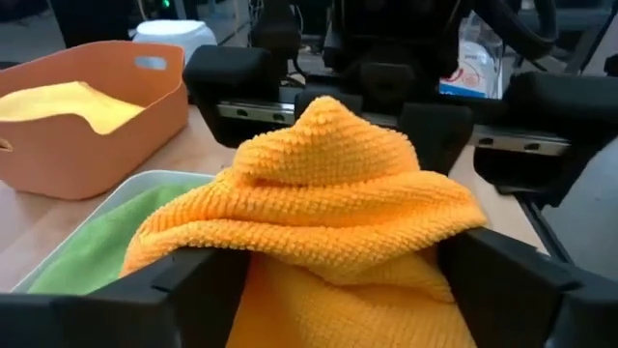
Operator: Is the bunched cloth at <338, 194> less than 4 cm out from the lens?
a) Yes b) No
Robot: b
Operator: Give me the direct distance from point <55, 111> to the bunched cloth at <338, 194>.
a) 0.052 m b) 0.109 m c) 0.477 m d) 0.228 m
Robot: c
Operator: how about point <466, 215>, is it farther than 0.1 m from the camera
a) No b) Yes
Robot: a
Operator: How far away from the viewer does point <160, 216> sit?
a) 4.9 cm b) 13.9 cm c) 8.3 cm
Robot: c
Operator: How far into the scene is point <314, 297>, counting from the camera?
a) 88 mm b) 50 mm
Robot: a
